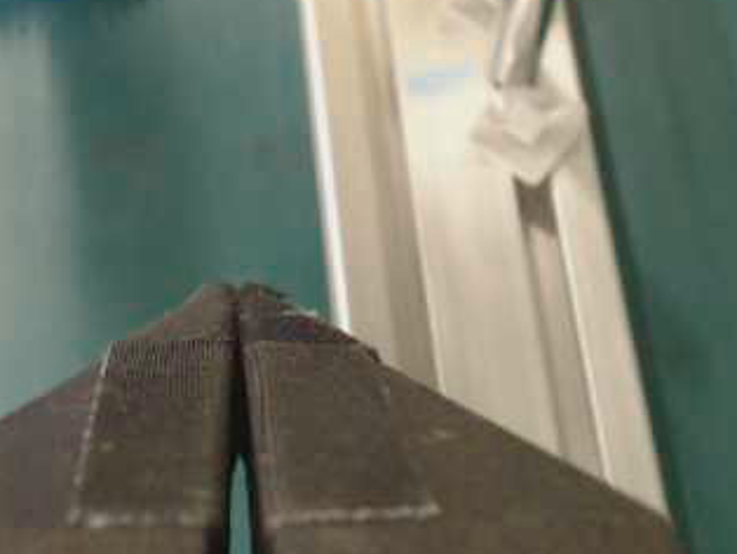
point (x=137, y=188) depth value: 35.5 centimetres
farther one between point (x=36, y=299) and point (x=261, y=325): Point (x=36, y=299)
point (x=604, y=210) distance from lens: 32.7 centimetres
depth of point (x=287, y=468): 10.7 centimetres
